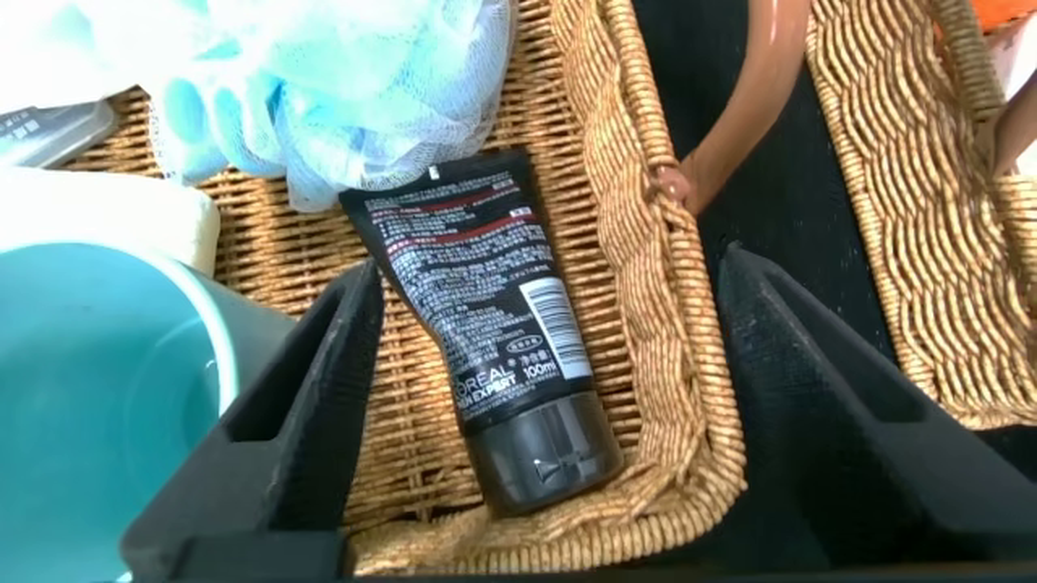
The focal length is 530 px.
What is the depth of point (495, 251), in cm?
18.5
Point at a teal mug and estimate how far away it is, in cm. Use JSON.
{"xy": [98, 389], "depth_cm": 15.3}
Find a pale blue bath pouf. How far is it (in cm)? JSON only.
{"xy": [339, 81], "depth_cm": 15.1}
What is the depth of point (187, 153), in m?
0.16
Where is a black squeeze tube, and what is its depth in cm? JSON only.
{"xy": [485, 308], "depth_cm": 17.8}
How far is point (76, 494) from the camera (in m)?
0.14
